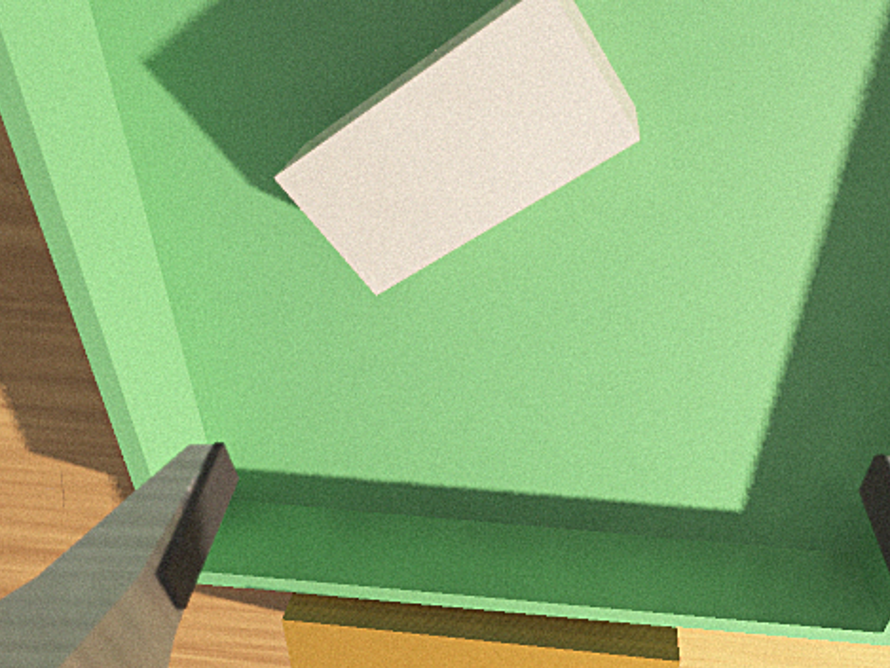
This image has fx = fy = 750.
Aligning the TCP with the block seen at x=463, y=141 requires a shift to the left.
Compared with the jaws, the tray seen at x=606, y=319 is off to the right.
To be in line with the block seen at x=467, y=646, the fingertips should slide 2.0 centimetres left.
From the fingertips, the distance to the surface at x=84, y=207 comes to 11.9 centimetres.
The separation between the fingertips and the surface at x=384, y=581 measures 13.0 centimetres.
